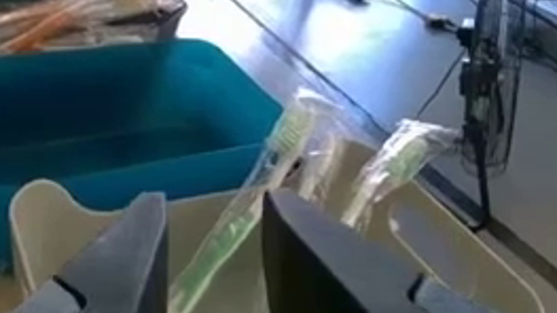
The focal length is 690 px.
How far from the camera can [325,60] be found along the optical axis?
2.583 metres

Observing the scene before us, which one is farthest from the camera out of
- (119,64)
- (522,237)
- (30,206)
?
(522,237)

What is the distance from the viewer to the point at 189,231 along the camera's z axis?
0.344 m

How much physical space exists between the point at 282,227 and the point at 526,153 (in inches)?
94.64

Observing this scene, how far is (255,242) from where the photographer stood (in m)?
0.326

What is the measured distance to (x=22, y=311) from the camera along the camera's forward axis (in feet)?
0.213

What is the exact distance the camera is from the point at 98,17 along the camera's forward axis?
1.533 ft

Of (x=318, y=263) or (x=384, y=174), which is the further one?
(x=384, y=174)

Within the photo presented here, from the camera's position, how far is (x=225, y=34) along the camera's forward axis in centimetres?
259.6

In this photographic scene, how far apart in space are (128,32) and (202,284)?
229mm

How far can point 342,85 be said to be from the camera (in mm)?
2450

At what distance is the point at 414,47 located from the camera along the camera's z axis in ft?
9.398

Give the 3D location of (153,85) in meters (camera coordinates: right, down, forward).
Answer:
(-0.086, -0.048, 0.464)

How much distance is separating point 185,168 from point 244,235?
1.99 inches

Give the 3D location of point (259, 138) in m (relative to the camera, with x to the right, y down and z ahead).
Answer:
(-0.013, -0.012, 0.435)

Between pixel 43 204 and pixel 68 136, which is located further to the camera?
pixel 68 136

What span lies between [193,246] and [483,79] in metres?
1.669

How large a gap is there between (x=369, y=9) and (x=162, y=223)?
310.7 cm

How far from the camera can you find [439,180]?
2055mm

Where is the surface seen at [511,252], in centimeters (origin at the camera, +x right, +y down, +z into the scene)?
(58.2, 24.2, 191.1)

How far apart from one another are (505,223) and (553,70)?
123.2 centimetres

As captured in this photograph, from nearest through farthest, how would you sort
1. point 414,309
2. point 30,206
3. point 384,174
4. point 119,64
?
point 414,309
point 30,206
point 384,174
point 119,64

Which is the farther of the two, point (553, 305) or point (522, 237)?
point (522, 237)
